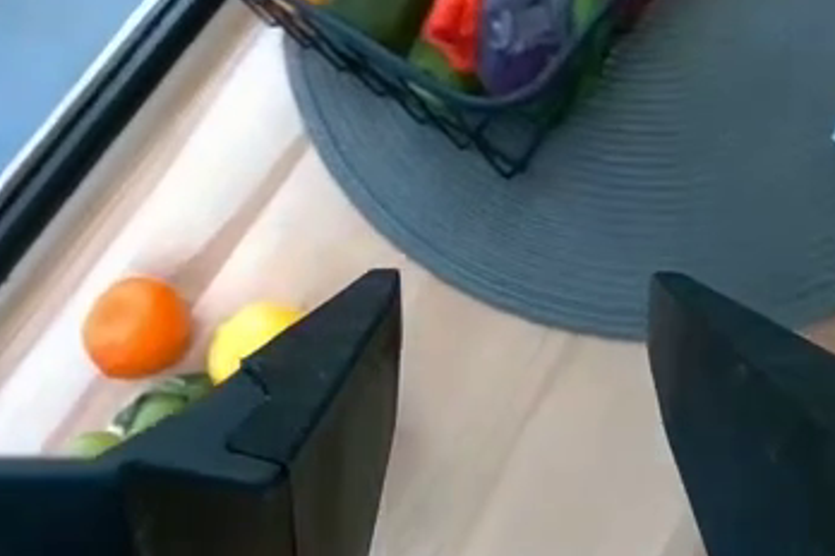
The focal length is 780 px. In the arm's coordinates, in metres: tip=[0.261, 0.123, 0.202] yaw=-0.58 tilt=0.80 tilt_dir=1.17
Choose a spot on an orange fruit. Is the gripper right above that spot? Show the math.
Orange fruit: at (140, 312)
Spot straight below the gripper: (595, 453)
Gap right in the image ~ -0.185 m
Gap up in the image ~ 0.056 m
Image right, in the arm's axes = (cos(yaw), sin(yaw)) = (cos(-0.58), sin(-0.58)) = (0.836, -0.548)
Image up, in the arm's axes = (-sin(yaw), cos(yaw)) = (0.548, 0.836)
Move = gap right * image right + gap up * image up = -0.185 * (0.836, -0.548) + 0.056 * (0.548, 0.836) = (-0.124, 0.148) m
Goal = tip + move = (0.261, 0.123) + (-0.124, 0.148) = (0.137, 0.271) m
Length of the move = sqrt((-0.124)**2 + 0.148**2) = 0.193 m
Lined up (within 0.02 m)? 0.193 >= 0.02, so no
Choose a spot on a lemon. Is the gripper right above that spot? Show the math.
Lemon: at (236, 334)
Spot straight below the gripper: (595, 453)
Gap right in the image ~ -0.134 m
Gap up in the image ~ 0.042 m
Image right, in the arm's axes = (cos(yaw), sin(yaw)) = (cos(-0.58), sin(-0.58)) = (0.836, -0.548)
Image up, in the arm's axes = (-sin(yaw), cos(yaw)) = (0.548, 0.836)
Move = gap right * image right + gap up * image up = -0.134 * (0.836, -0.548) + 0.042 * (0.548, 0.836) = (-0.089, 0.109) m
Goal = tip + move = (0.261, 0.123) + (-0.089, 0.109) = (0.172, 0.232) m
Length of the move = sqrt((-0.089)**2 + 0.109**2) = 0.141 m
Lined up (within 0.02 m)? 0.141 >= 0.02, so no
